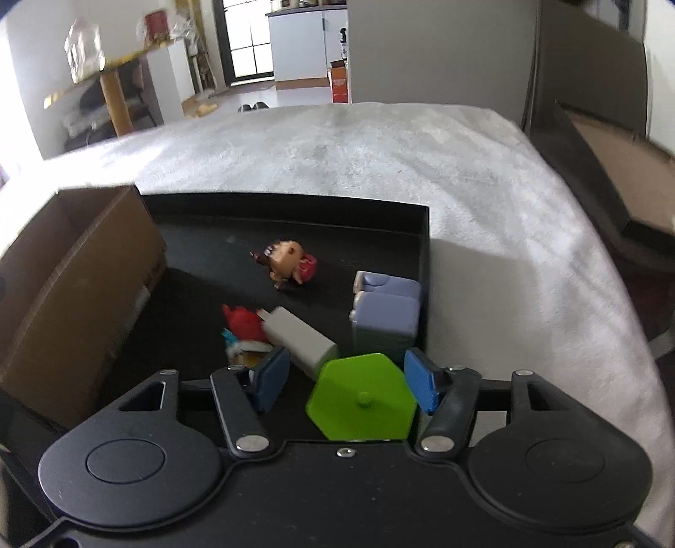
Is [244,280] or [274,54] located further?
[274,54]

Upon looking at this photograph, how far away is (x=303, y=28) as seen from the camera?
206.6 centimetres

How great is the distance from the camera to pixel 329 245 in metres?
0.295

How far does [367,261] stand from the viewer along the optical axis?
27.9cm

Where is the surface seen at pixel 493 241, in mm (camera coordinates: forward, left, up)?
(293, -150, 34)

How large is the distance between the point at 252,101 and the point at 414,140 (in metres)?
2.465

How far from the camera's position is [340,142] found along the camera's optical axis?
0.477m

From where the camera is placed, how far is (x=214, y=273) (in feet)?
0.910

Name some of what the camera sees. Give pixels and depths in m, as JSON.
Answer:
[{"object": "white charger", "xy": [302, 339], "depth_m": 0.189}, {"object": "red-and-blue figurine", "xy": [243, 331], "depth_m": 0.204}, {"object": "black tray", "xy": [424, 236], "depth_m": 0.271}, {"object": "brown-headed figurine", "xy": [289, 264], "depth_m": 0.247}, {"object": "purple-grey block", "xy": [386, 312], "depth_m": 0.192}]

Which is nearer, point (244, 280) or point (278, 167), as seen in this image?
point (244, 280)

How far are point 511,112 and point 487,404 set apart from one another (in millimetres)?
1808

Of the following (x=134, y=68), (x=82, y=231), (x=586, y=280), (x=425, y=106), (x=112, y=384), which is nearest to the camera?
(x=112, y=384)

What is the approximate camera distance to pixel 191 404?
84mm

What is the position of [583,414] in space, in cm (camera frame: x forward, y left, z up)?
(5.5, -5.9, -3.4)

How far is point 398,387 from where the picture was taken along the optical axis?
0.434ft

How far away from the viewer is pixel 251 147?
49.9cm

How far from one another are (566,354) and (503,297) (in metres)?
0.075

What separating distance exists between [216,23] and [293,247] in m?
3.637
